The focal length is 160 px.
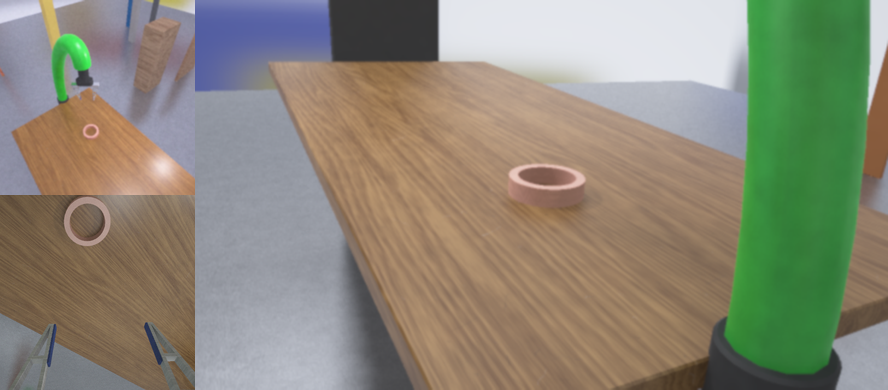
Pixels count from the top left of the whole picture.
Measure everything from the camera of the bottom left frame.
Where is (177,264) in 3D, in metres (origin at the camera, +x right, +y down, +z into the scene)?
(0.217, -0.076, 0.454)

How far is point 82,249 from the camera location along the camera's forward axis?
1.316ft

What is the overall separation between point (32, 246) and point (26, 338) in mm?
1588

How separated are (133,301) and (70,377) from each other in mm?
2258

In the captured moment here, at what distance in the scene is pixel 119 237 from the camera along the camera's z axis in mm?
391

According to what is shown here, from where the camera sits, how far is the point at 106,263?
0.43 m

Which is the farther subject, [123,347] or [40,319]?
[123,347]

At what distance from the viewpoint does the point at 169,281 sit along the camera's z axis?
19.23 inches

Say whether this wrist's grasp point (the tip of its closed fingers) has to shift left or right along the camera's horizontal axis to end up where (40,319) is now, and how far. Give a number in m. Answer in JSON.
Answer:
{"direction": "left", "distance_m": 0.197}

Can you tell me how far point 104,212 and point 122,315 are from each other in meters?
0.34

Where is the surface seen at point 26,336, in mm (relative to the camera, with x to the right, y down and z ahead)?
(-773, 482, 1693)

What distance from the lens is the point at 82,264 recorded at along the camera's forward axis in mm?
426

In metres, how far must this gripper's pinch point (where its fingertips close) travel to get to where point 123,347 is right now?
0.61

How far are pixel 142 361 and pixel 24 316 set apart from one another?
57.1cm

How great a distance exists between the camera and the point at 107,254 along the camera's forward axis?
41.5 centimetres

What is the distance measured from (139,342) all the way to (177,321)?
163 millimetres

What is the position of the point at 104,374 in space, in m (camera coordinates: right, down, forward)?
(0.094, 1.188, 2.346)

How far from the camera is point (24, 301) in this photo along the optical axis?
48.6 cm

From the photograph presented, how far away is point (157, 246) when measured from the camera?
1.365 ft

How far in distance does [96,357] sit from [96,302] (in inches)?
13.06

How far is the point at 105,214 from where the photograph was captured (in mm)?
334
